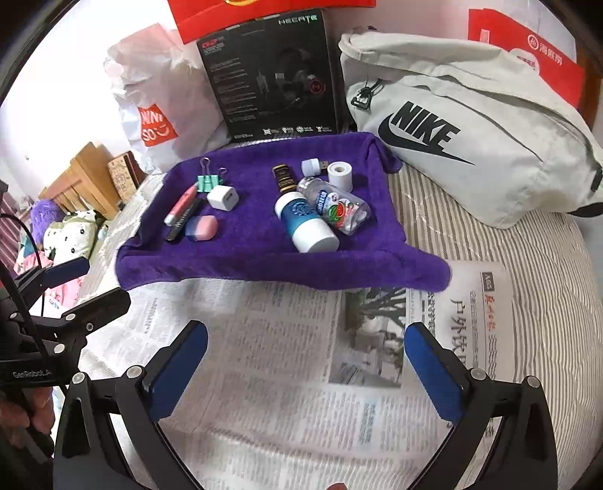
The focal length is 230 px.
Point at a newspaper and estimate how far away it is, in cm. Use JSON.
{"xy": [304, 393], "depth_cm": 16.5}
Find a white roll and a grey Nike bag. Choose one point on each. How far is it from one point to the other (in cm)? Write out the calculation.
White roll: at (340, 170), depth ≈ 26.4 cm
Grey Nike bag: at (463, 111), depth ≈ 16.9 cm
Difference across the image ≈ 13.9 cm
Depth difference = 26.4 - 16.9 = 9.5 cm
Straight-line distance = sqrt(difference across the image^2 + depth difference^2) = sqrt(13.9^2 + 9.5^2) = 16.8 cm
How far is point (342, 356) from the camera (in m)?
0.178
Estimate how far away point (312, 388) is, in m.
0.167
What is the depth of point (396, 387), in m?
0.154
